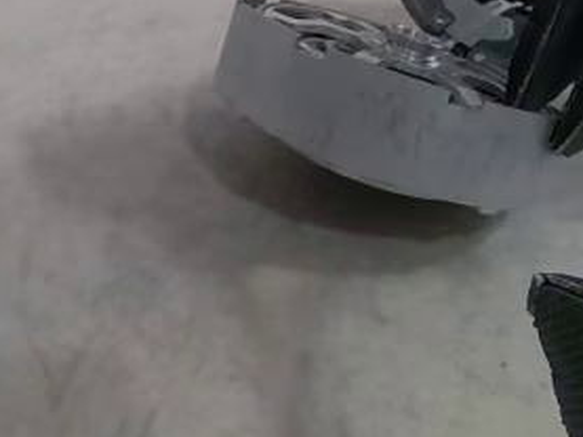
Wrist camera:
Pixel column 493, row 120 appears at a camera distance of 18.5 cm.
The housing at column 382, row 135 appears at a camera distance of 18.2 cm.
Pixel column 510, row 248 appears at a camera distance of 21.7 cm.
